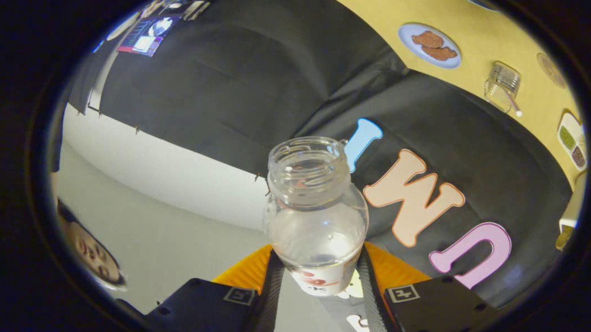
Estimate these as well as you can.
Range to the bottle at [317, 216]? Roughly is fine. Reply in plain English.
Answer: Along the camera's viewing axis, the bottle at [317, 216] is 9 centimeters out.
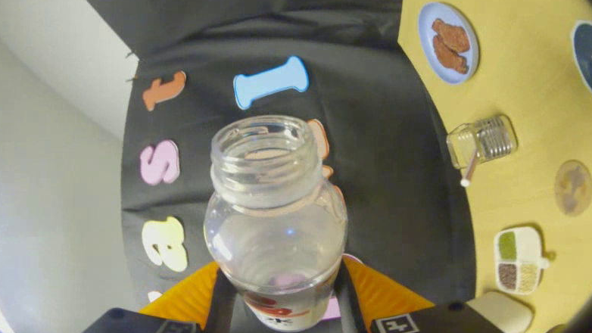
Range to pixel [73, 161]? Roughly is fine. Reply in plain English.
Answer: Along the camera's viewing axis, pixel [73, 161] is 149 centimeters out.
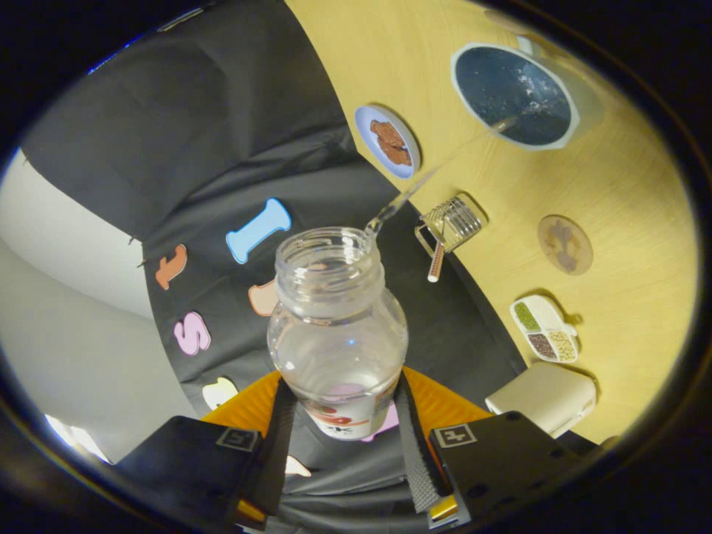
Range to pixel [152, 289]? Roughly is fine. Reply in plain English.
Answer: Along the camera's viewing axis, pixel [152, 289] is 99 centimeters out.
